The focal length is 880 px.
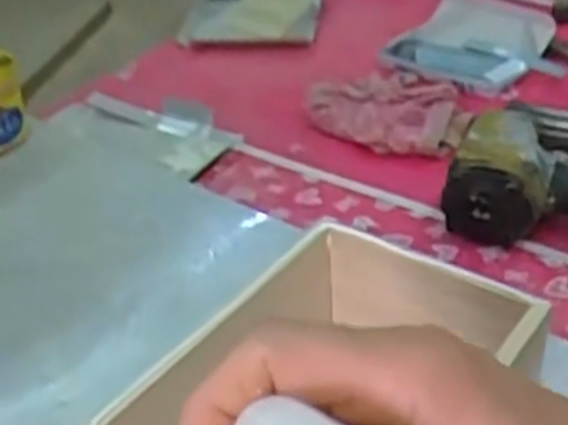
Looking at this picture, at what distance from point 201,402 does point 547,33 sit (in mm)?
705

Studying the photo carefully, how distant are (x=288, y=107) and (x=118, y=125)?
0.144 metres

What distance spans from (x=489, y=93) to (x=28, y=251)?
411mm

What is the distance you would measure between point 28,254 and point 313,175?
0.225 meters

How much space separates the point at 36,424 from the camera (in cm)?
45.7

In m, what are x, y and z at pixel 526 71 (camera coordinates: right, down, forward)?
(0.221, -0.128, 0.787)

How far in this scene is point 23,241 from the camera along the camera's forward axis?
581 millimetres

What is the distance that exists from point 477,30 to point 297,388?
2.256 ft

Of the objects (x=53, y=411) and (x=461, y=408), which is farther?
(x=53, y=411)

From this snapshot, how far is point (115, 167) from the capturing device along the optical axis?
68.2 centimetres

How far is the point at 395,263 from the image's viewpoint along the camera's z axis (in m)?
0.428

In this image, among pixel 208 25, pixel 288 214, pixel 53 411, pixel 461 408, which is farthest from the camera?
pixel 208 25

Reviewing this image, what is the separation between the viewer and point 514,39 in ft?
2.817

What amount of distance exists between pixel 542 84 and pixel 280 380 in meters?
0.620

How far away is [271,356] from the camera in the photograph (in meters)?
0.221

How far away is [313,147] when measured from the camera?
71.7cm

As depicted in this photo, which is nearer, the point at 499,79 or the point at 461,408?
the point at 461,408

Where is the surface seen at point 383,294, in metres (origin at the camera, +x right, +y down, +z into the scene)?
(0.050, 0.041, 0.439)

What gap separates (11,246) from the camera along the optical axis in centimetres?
57.4

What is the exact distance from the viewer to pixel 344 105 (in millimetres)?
741

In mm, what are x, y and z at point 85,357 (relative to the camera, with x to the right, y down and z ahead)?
(-109, 80, 493)

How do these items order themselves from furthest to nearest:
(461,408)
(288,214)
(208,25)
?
(208,25) → (288,214) → (461,408)

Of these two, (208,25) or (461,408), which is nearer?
(461,408)
